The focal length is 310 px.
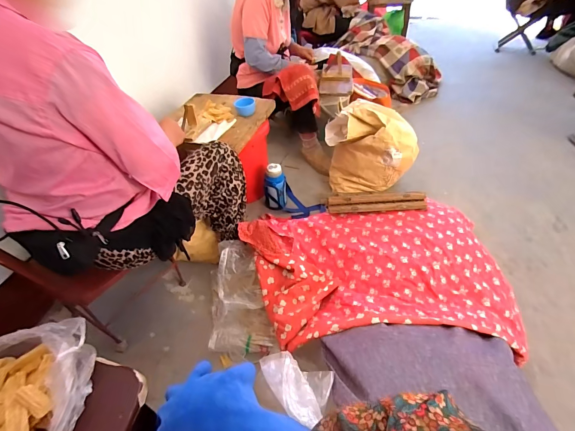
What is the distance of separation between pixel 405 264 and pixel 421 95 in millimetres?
1667

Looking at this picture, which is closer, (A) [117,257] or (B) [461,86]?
(A) [117,257]

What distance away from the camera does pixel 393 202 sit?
3.385ft

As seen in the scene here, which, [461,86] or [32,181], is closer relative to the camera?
[32,181]

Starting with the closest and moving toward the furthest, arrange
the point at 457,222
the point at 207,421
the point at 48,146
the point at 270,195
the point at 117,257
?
the point at 207,421
the point at 48,146
the point at 117,257
the point at 457,222
the point at 270,195

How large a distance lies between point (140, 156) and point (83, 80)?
16.4cm

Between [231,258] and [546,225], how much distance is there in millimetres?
1263

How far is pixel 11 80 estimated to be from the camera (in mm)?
514

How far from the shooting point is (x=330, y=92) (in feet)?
4.937

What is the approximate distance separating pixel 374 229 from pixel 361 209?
0.083 meters

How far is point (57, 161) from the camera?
611mm

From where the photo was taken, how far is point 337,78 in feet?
5.232

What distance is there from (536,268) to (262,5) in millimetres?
1534

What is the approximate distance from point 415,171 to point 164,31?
1.576 metres

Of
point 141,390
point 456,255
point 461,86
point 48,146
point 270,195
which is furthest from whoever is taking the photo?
point 461,86

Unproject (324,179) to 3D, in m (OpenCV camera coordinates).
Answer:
(0.184, -0.176, 1.549)

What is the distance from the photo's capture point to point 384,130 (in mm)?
1225

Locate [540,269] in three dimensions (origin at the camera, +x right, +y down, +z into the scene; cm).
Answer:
(91.4, 19.5, 113.8)

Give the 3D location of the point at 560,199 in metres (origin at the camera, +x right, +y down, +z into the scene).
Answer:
(1.184, -0.068, 1.364)

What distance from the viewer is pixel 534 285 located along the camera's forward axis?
108.5 cm

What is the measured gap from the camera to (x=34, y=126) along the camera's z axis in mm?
535

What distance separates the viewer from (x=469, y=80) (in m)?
2.370

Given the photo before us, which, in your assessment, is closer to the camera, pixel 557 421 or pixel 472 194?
pixel 557 421
